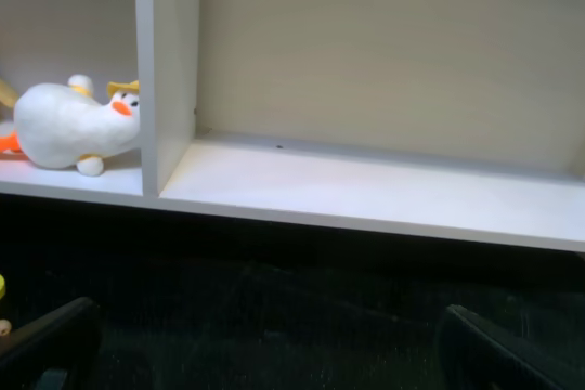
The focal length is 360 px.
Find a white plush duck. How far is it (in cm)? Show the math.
Location: (74, 131)
Opposite edges: (43, 166), (52, 83)
Apparent span = √((52 - 43)² + (166 - 83)²) = 83 px
True span ≈ 7.4 cm
Depth = focal length × true span / apparent span = 360 × 7.4 / 83 = 32.1 cm
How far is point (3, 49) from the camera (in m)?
0.408
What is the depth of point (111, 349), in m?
0.267
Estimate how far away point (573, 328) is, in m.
0.332
